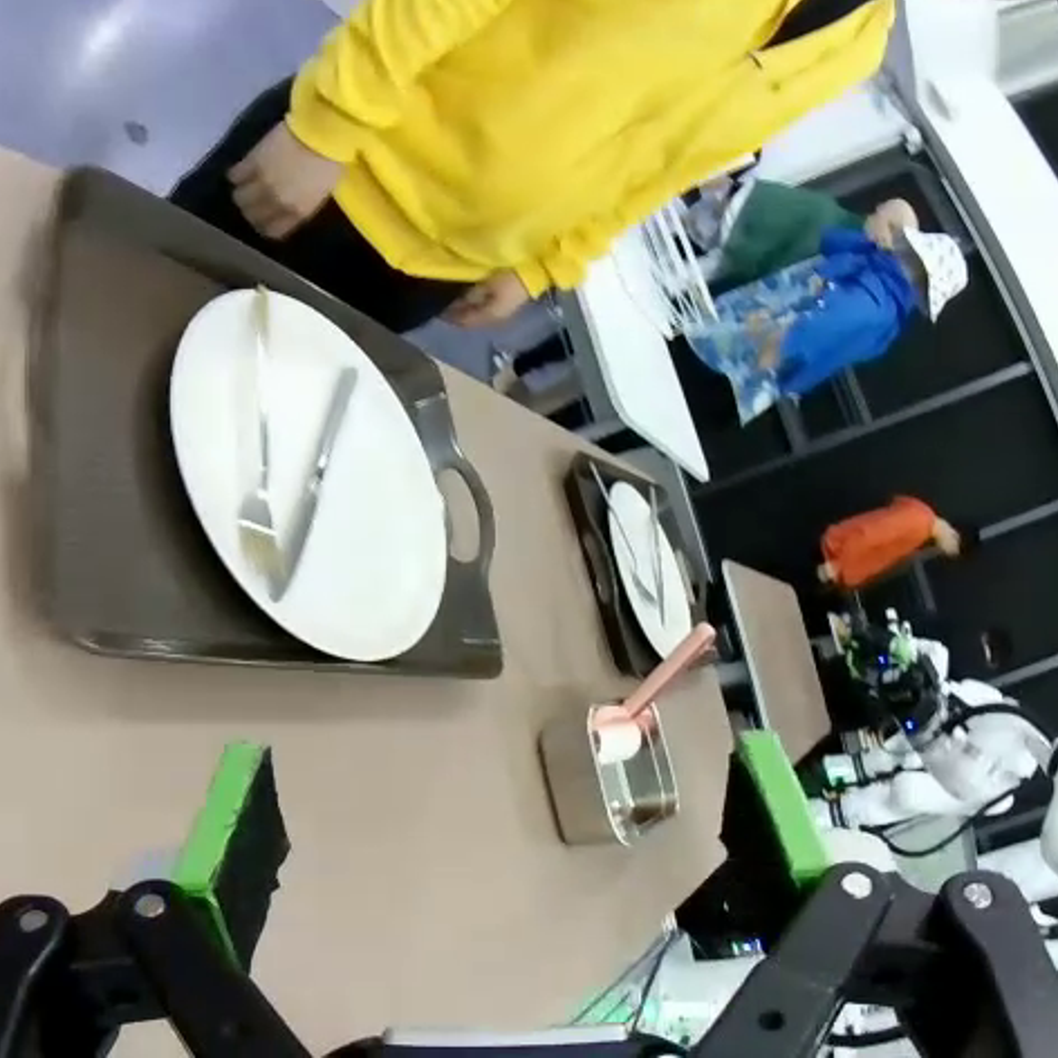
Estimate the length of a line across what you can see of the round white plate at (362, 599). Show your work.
Physical size ≈ 25.2 cm
Edge pixels: (218, 298), (395, 652)
Apparent size = √((395 - 218)² + (652 - 298)²) = 396 px
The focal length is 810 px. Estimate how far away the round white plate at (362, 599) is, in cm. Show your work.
Distance from the camera = focal length · physical size / apparent size = 810 · 25.2 / 396 = 51.5 cm
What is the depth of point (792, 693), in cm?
240.8
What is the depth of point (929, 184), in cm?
375.4
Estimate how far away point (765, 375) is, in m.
2.129
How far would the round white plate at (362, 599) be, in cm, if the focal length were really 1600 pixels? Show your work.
Distance from the camera = focal length · physical size / apparent size = 1600 · 25.2 / 396 = 101.8 cm
